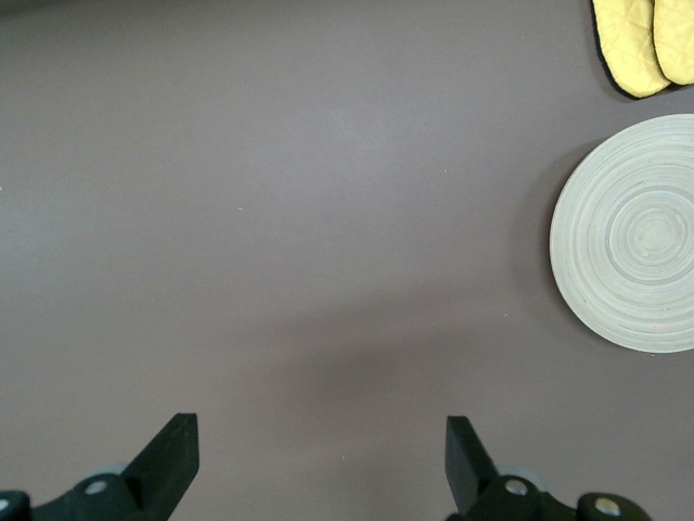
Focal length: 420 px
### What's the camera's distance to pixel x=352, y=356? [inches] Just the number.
23.3

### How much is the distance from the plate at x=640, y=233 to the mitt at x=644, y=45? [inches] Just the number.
9.1

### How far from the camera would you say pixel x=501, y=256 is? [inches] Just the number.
22.3

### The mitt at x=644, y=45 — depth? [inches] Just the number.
20.1

